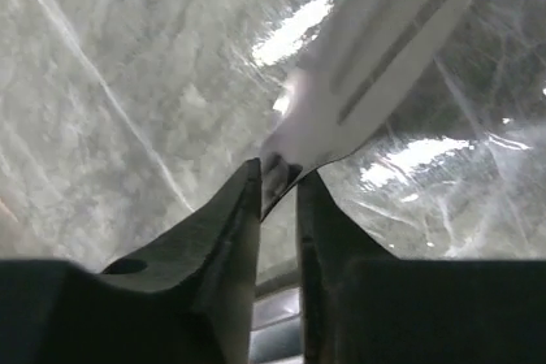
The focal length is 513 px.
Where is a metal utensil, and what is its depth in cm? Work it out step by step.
Pixel: (392, 35)
Opposite edges: (324, 22), (422, 70)
Apparent size = √((422 - 324)² + (70 - 22)²) = 109 px
Real size ≈ 2.8 cm
Distance from the camera = focal length · real size / apparent size = 513 · 2.8 / 109 = 13.2 cm
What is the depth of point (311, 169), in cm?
14.9
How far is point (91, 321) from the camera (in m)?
0.040
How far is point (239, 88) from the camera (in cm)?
15.7
